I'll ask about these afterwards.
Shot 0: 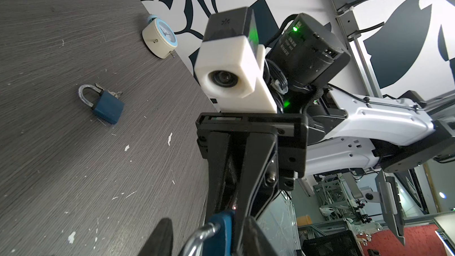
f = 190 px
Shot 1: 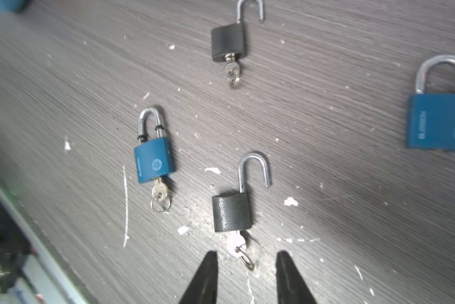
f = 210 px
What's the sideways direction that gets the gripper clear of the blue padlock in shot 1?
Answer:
left
